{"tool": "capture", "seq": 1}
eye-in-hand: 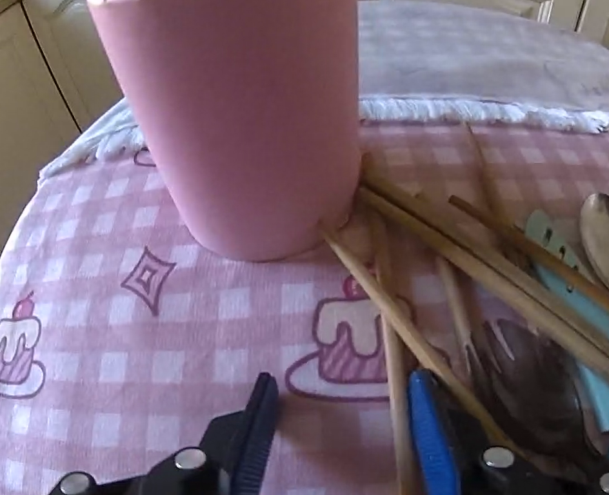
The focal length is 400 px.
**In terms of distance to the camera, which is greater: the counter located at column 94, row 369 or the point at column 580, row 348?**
the counter located at column 94, row 369

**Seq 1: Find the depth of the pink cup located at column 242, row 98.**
around 3.9 in

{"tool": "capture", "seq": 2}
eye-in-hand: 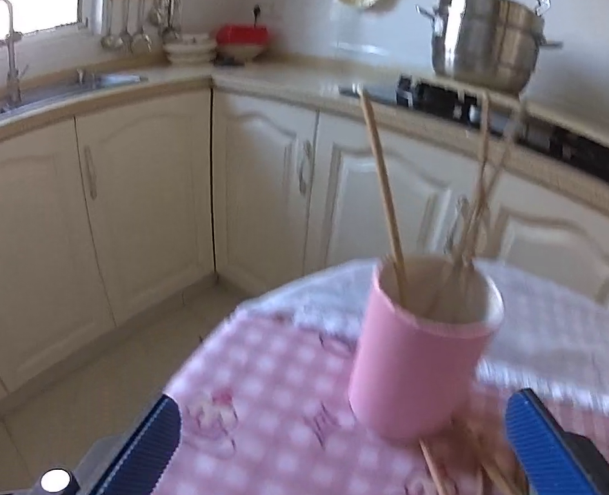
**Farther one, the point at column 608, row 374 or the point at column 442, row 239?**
the point at column 442, row 239

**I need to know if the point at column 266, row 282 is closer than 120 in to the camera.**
yes

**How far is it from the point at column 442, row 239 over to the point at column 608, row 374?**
around 21.3 in

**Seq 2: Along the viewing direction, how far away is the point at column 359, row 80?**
around 45.7 in

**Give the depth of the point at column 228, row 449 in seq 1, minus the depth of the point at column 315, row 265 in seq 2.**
-40.7 in

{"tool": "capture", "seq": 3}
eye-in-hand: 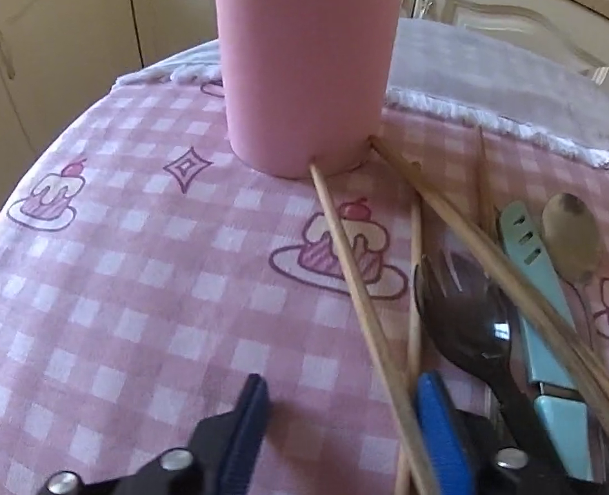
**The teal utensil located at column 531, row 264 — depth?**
around 6.1 in

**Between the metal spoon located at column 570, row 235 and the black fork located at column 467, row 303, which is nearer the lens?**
the black fork

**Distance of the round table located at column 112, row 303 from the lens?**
around 5.7 in

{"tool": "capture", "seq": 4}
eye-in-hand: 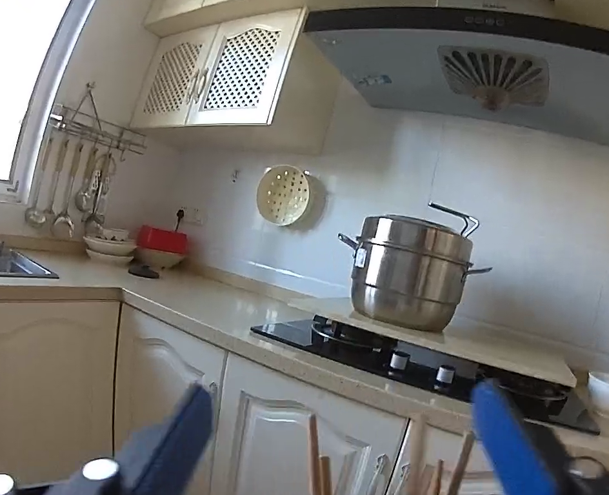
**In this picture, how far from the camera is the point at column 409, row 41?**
around 32.9 in

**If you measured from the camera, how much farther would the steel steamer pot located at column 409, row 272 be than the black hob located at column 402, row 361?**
around 4.8 in

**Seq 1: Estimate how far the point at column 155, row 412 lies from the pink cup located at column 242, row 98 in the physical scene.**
around 4.1 in

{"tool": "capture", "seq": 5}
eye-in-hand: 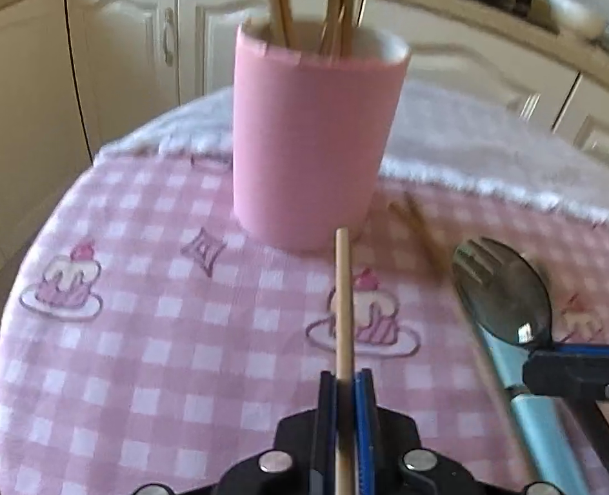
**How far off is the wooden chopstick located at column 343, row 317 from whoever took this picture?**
around 5.1 in

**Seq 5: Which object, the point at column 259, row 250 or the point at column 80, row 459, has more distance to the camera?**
the point at column 259, row 250

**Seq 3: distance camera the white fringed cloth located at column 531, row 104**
around 9.9 in

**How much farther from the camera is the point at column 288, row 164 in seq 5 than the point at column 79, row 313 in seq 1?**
1.1 in

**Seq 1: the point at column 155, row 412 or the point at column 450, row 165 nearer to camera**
the point at column 155, row 412

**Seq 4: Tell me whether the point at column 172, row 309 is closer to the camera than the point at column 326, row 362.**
no

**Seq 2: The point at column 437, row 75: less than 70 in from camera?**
yes

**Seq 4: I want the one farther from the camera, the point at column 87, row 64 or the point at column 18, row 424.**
the point at column 87, row 64

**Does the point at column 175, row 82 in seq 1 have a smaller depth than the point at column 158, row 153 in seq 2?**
yes

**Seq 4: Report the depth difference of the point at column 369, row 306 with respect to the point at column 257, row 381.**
around 4.7 in

